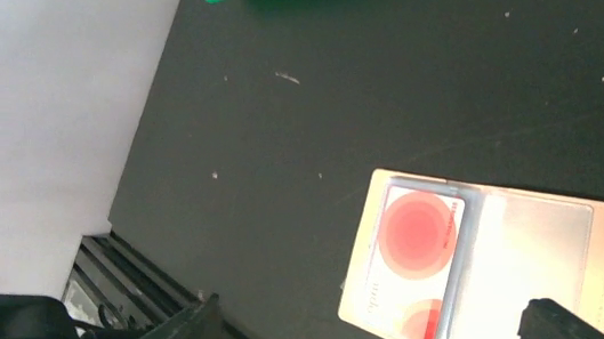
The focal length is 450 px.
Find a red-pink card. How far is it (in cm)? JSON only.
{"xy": [420, 233], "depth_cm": 26.9}
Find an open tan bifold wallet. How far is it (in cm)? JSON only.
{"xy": [536, 258], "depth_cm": 22.6}
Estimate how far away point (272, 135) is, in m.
0.411
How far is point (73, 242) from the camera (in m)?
0.657
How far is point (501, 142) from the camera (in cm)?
26.0
